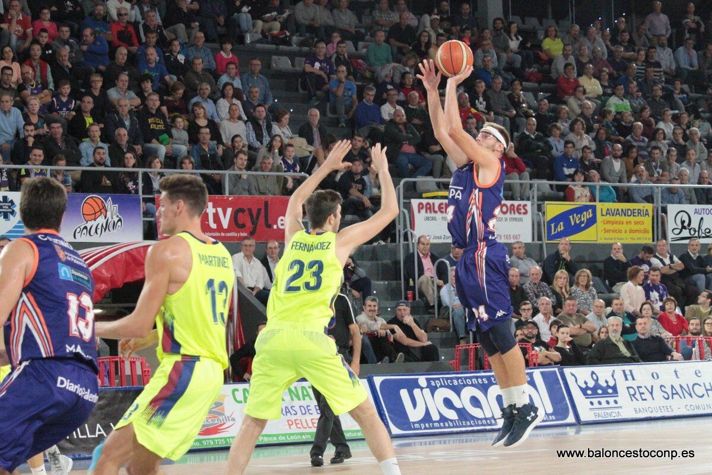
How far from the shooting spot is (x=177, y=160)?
55.4 feet

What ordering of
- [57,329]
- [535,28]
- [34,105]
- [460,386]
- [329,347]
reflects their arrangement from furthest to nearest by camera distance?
1. [535,28]
2. [34,105]
3. [460,386]
4. [329,347]
5. [57,329]

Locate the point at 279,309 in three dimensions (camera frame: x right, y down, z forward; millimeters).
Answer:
(-549, 515, 7004)

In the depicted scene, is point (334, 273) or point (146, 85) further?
point (146, 85)

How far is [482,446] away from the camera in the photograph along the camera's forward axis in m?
11.2

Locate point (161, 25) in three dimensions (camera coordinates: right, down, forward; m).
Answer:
(-3.87, -4.21, 19.36)

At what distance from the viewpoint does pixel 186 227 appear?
5.57 meters

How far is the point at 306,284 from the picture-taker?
272 inches

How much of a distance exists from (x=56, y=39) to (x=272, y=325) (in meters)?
12.5

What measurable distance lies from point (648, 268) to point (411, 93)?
6159mm

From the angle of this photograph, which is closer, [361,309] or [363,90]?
[361,309]

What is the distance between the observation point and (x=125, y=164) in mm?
15938

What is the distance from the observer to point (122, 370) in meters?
13.0

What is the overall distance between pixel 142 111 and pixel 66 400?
1260 centimetres

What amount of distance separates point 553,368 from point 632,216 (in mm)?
6704

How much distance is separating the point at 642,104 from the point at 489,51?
171 inches

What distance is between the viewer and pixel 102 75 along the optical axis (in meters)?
17.8

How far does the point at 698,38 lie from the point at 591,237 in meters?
12.6

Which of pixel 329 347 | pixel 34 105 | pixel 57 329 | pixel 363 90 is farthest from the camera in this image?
pixel 363 90

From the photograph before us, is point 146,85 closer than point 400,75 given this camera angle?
Yes

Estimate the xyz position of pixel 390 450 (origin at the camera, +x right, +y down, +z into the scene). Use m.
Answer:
(0.24, 1.45, 6.62)

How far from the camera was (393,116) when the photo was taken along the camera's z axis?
19859 mm

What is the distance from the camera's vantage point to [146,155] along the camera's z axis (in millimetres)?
16672
